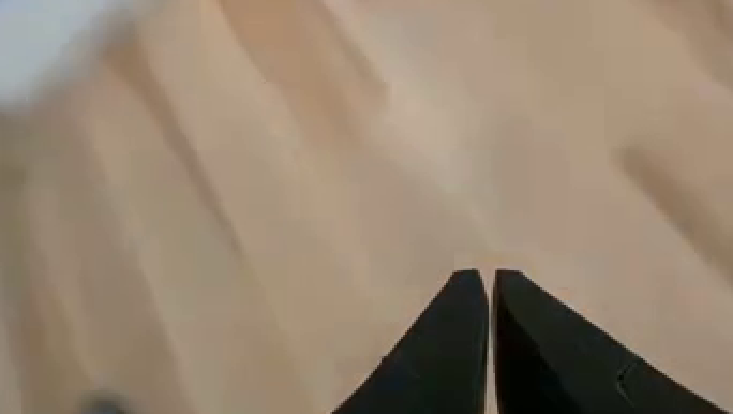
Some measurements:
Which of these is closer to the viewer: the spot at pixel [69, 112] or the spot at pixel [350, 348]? The spot at pixel [350, 348]
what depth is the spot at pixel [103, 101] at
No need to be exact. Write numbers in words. Fifteen inches
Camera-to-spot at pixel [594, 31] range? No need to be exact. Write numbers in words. Nine inches
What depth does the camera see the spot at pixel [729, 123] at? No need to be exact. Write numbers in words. Eight inches
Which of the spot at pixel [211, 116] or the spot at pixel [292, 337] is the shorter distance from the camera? The spot at pixel [292, 337]
